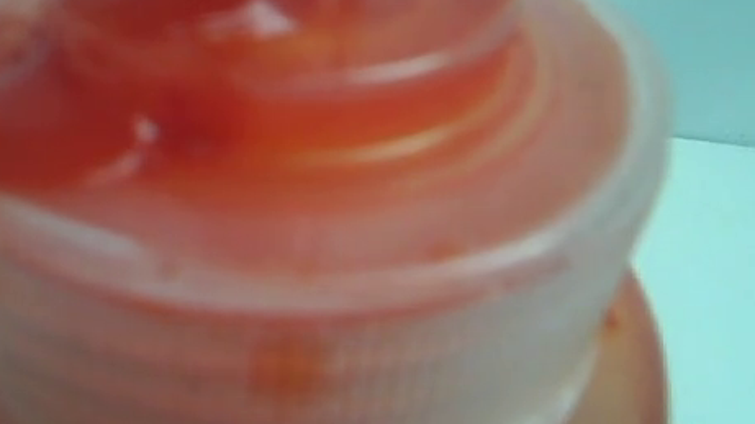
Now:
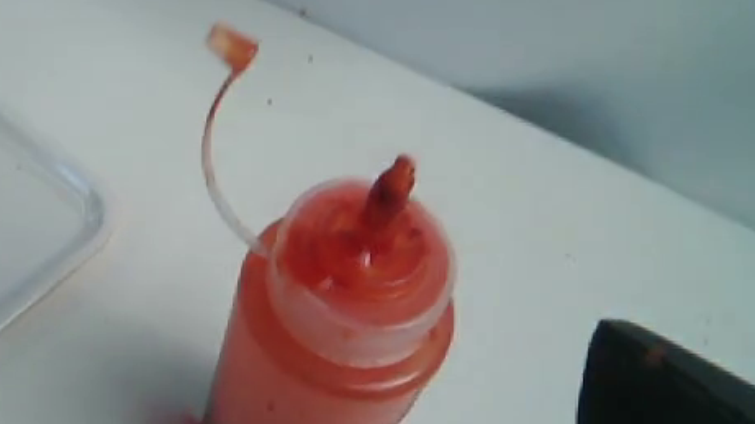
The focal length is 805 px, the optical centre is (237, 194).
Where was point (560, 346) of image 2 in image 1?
on the gripper
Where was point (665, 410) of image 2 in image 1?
on the gripper
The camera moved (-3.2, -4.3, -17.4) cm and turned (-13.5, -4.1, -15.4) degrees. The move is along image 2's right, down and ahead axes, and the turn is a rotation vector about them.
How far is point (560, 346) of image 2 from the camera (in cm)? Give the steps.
Match in image 1: it moves with the camera, so can't triangulate
Depth by eye ≈ 10.5 cm
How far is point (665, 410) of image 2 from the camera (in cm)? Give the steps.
Match in image 1: it moves with the camera, so can't triangulate
Depth by eye ≈ 8.7 cm
